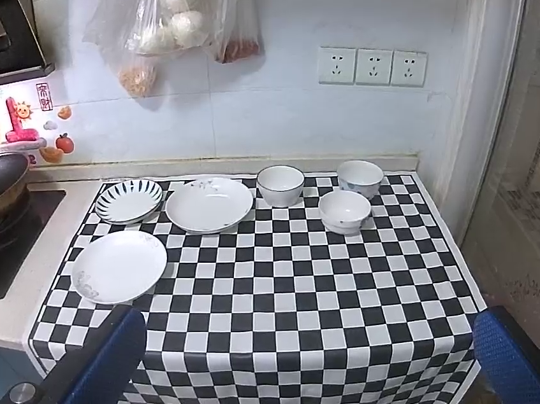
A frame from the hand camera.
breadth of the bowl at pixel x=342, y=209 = 11.2 centimeters.
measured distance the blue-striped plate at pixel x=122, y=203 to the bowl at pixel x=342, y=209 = 55.0 centimeters.
